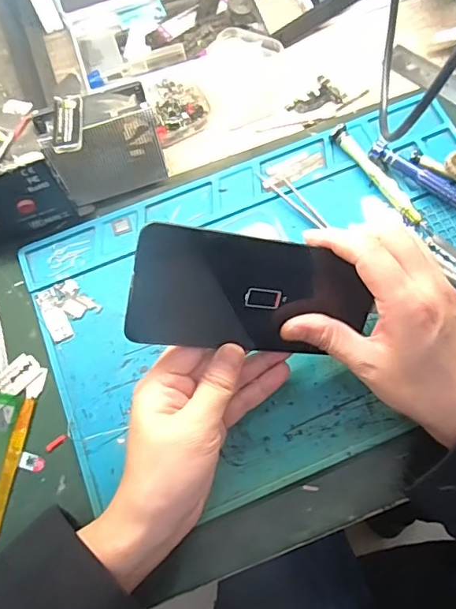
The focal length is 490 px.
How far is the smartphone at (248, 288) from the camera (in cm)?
30.1
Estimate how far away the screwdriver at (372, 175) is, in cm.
40.4
